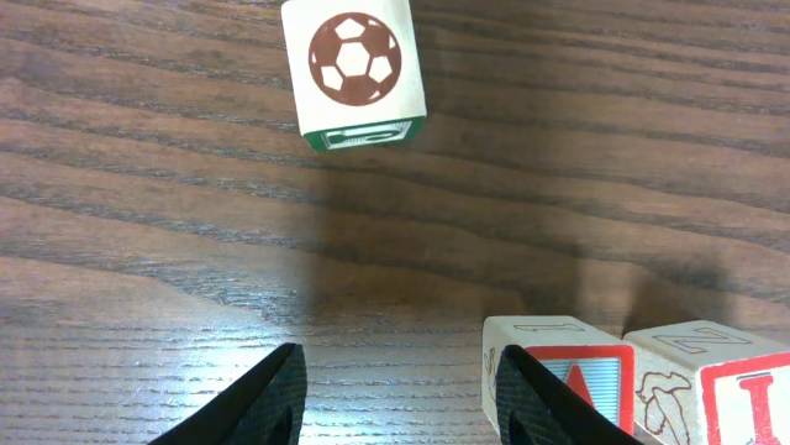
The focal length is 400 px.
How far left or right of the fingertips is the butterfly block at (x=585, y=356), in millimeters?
47 mm right or so.
